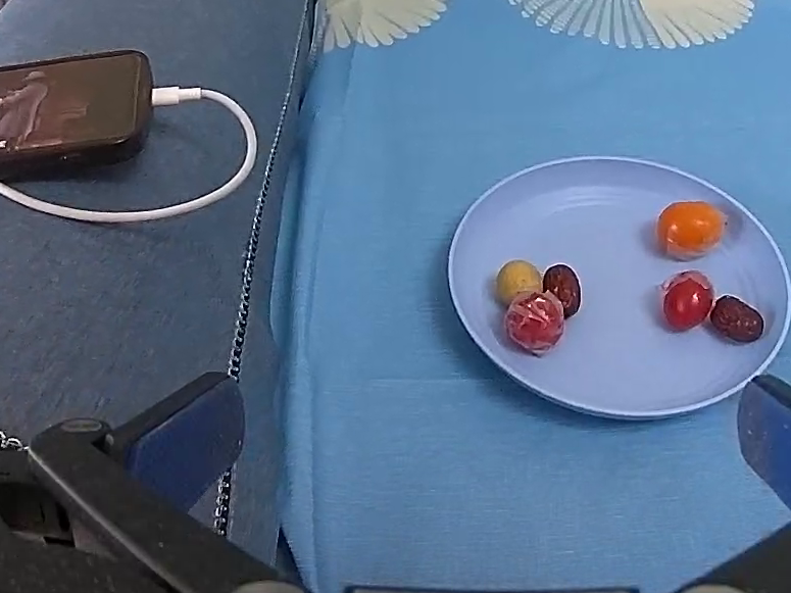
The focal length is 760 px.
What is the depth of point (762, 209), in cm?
50.5
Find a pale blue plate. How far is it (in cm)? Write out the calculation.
Pixel: (587, 213)
Endpoints: (449, 259), (789, 316)
Size in pixels = sqrt((789 - 449)^2 + (316 - 259)^2) = 345 px
Actual size ≈ 19.9 cm
Depth = focal length * actual size / size in pixels = 760 * 19.9 / 345 = 43.8 cm
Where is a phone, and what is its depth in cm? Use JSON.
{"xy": [43, 117], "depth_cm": 28.3}
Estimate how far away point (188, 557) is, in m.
0.065
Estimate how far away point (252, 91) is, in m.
0.441
